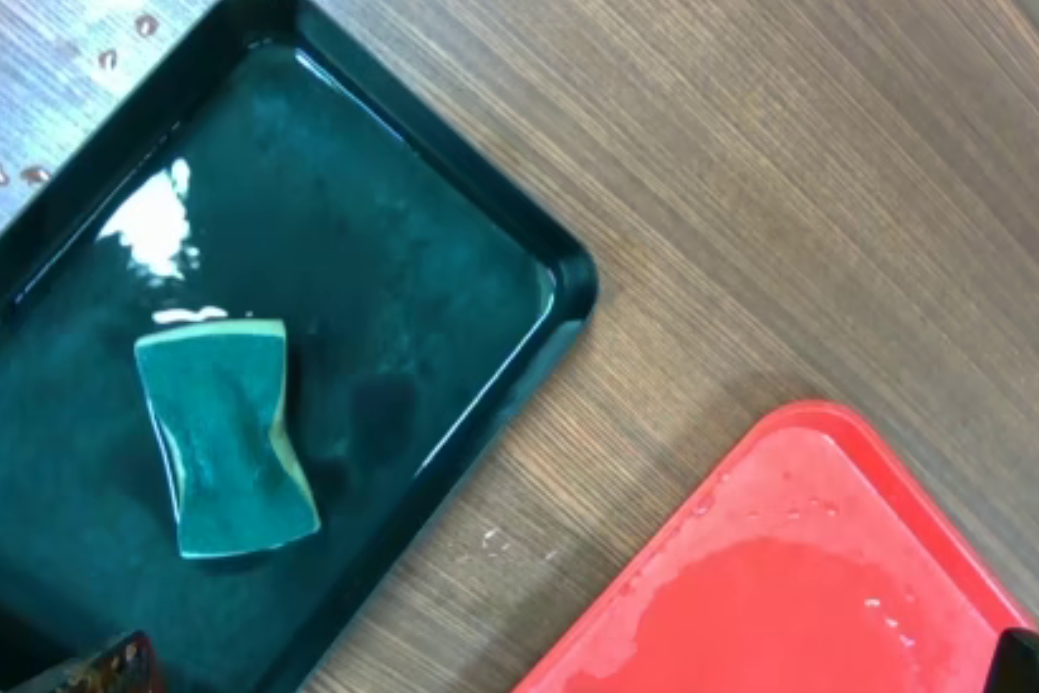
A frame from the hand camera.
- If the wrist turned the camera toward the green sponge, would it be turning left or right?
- left
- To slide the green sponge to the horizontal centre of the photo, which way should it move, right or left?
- right
